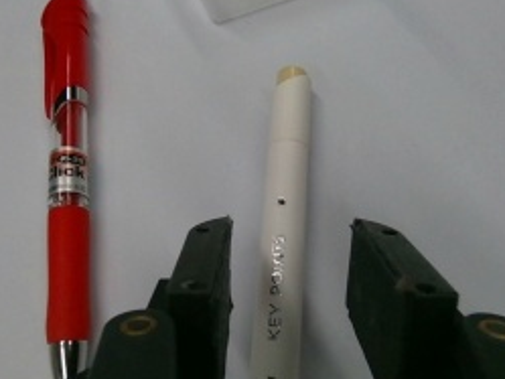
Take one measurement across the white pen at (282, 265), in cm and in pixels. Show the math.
Physical span: about 1.2 cm
Endpoints: (261, 264), (304, 267)
Span in the image = sqrt((304 - 261)^2 + (267 - 264)^2) = 43 px
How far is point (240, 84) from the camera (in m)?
0.152
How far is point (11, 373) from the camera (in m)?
0.122
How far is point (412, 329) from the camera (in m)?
0.070
